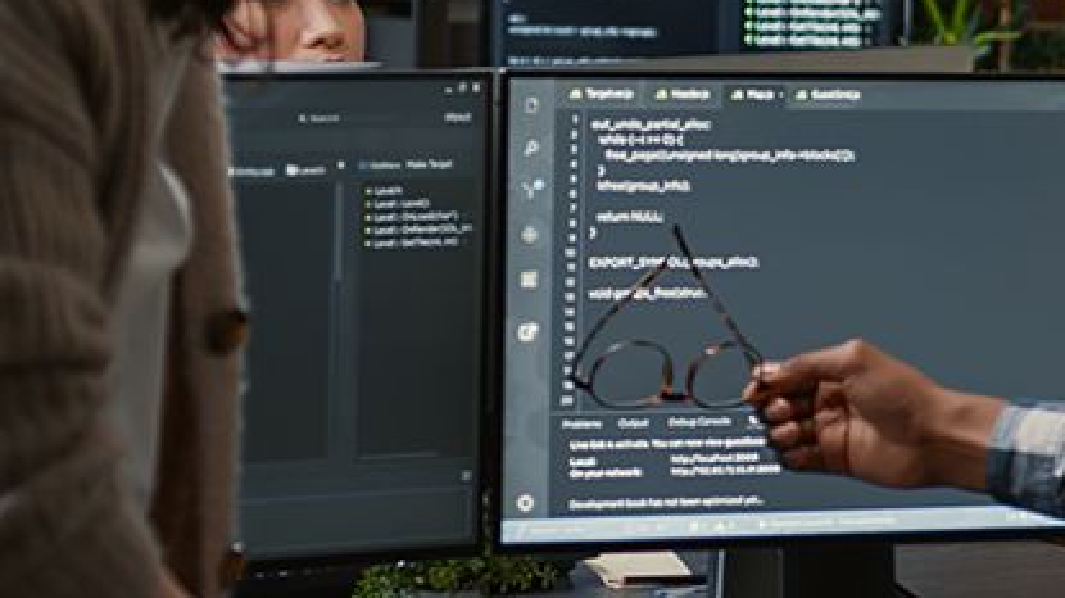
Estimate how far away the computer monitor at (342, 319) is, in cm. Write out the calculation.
Endpoints: (357, 68), (373, 560)
Physical span ≈ 33.4 cm
Span in the image = √((373 - 357)² + (560 - 68)²) = 492 px
Focal length ≈ 3060 px
Distance from the camera = focal length × physical span / span in the image = 3060 × 33.4 / 492 = 207.7 cm
